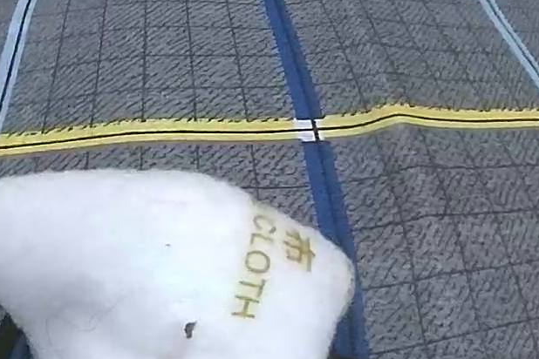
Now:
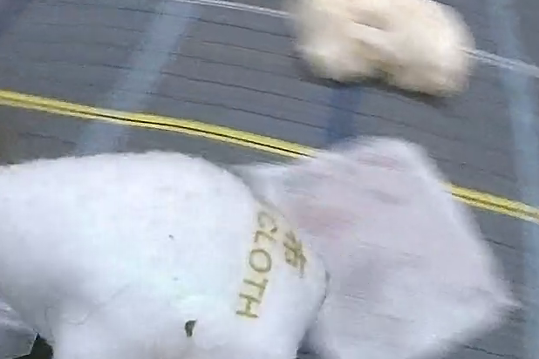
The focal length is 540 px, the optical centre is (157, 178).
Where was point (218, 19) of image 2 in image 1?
out of view
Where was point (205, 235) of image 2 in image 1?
moved
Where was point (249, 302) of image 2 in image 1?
moved
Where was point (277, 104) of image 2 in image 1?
out of view
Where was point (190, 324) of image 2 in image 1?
moved
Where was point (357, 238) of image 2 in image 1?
out of view
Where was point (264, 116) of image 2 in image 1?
out of view
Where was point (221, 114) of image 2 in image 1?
out of view
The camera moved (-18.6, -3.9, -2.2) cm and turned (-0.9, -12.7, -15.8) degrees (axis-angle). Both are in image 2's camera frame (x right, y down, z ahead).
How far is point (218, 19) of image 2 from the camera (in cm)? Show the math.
In image 1: out of view, so can't triangulate
Depth by eye ≈ 30.0 cm
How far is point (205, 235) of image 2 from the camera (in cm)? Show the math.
In image 1: it moved, so can't triangulate
Depth by eye ≈ 8.5 cm
